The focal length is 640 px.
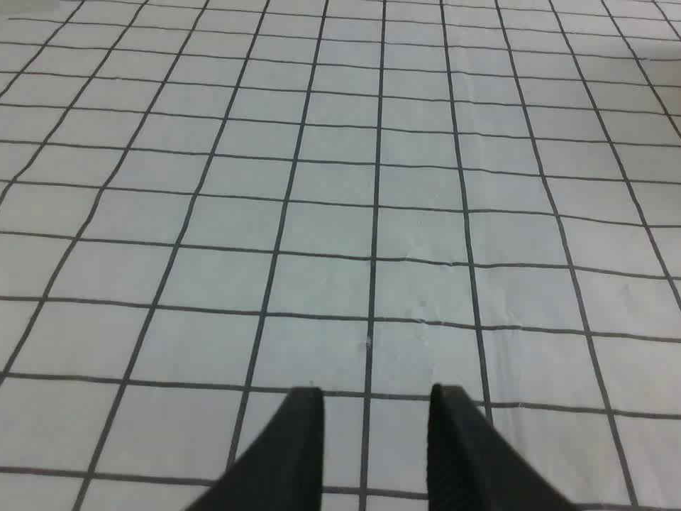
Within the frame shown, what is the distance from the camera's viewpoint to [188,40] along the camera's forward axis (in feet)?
1.589

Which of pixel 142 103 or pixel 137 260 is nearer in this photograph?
pixel 137 260

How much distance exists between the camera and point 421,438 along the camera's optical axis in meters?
0.243

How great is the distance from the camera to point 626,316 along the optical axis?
29.2 cm

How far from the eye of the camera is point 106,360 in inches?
10.50

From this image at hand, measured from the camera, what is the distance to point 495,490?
0.081 m

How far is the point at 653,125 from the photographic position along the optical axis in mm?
418

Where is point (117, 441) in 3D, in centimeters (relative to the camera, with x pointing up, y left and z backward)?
(-6.9, 8.3, -24.0)

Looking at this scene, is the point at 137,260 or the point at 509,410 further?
the point at 137,260

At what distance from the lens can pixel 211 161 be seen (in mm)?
371

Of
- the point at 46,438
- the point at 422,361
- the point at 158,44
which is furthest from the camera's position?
the point at 158,44

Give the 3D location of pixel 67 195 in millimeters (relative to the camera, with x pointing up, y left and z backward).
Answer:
(32, 144, -344)

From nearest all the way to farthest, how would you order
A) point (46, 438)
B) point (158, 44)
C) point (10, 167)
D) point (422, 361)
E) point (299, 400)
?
point (299, 400), point (46, 438), point (422, 361), point (10, 167), point (158, 44)

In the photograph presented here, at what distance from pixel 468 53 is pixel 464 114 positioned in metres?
0.090

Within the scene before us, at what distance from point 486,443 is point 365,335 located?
0.187 m

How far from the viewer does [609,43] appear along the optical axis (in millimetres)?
507

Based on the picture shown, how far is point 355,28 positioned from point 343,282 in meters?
0.285

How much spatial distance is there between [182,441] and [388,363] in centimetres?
8.7

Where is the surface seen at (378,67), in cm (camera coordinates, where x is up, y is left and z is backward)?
(13.6, -2.7, -46.5)

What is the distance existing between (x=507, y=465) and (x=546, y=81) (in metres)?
0.420

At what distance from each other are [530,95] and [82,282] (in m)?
0.314

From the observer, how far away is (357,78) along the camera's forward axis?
45.1 centimetres

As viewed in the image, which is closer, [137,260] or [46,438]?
[46,438]
